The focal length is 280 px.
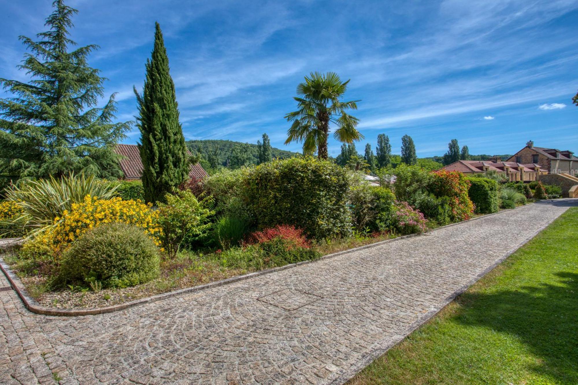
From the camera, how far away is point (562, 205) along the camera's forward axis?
77.8 feet

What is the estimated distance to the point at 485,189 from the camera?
17.0m

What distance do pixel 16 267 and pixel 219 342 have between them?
591 cm

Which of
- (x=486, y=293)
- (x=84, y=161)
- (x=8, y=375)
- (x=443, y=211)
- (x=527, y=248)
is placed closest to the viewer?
(x=8, y=375)

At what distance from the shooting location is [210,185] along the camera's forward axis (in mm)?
11602

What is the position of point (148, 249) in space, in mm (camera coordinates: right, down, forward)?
(-2585, 1050, 5184)

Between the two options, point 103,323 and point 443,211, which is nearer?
point 103,323

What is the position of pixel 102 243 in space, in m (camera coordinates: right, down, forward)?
(-3.18, 0.87, 4.82)

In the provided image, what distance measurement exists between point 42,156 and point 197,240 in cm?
1359

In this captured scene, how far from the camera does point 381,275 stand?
5.64 meters

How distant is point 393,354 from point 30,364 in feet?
12.1

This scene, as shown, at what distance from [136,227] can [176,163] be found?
278 inches

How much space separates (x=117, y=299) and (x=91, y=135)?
16429 mm

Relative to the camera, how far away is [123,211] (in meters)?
6.13

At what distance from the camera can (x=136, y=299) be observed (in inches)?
172

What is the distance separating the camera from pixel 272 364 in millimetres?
2789

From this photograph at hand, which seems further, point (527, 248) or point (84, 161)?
point (84, 161)

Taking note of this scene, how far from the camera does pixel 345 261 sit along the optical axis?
677cm

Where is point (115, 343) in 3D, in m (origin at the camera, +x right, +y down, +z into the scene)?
(-1.97, 1.72, 3.21)

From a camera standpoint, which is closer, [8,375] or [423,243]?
[8,375]

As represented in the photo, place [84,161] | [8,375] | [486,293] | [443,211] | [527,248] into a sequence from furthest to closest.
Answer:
[84,161] → [443,211] → [527,248] → [486,293] → [8,375]

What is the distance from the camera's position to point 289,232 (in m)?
7.33

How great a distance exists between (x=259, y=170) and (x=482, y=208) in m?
15.4
